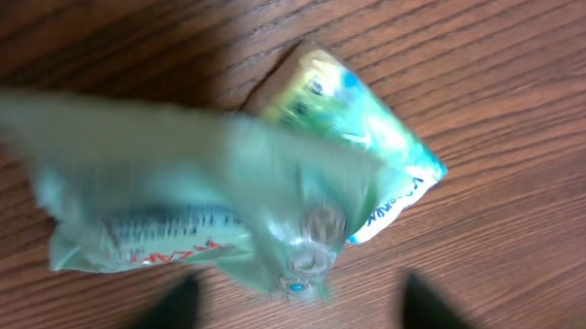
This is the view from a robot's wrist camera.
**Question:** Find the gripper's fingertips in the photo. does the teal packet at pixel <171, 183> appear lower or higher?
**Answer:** higher

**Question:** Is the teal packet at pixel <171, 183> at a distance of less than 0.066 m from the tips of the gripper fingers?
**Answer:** yes

